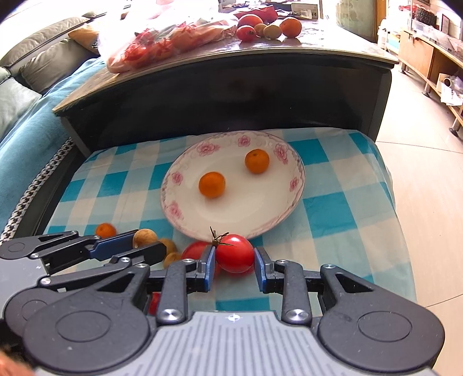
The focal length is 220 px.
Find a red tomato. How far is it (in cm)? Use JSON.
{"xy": [235, 257], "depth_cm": 13.2}
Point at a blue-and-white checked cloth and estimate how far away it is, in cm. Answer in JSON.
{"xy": [344, 222], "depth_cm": 22.7}
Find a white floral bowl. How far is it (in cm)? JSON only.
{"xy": [253, 204], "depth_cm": 26.2}
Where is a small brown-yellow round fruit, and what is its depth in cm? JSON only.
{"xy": [145, 237], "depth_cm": 17.9}
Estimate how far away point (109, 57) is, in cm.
26.5
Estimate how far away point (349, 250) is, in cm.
20.6
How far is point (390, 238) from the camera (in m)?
0.196
